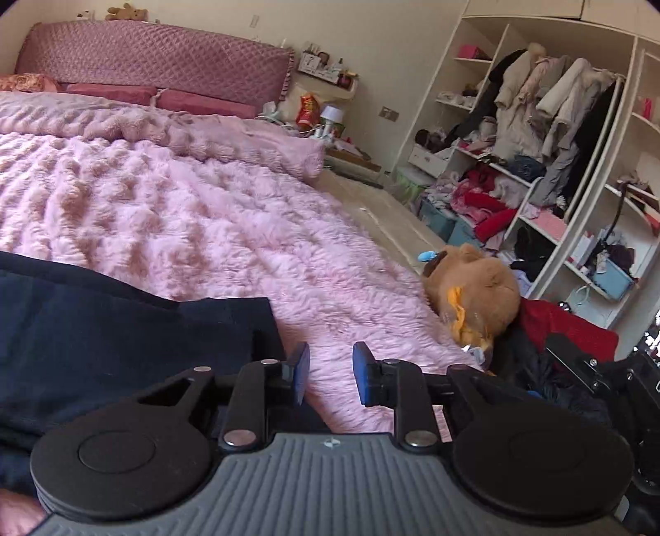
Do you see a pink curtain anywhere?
no
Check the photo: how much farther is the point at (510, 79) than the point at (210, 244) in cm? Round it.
approx. 106 centimetres
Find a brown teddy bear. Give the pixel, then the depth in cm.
(474, 289), 42 centimetres
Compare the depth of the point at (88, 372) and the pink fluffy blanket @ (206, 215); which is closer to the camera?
the point at (88, 372)
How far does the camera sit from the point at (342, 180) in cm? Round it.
approx. 112 centimetres
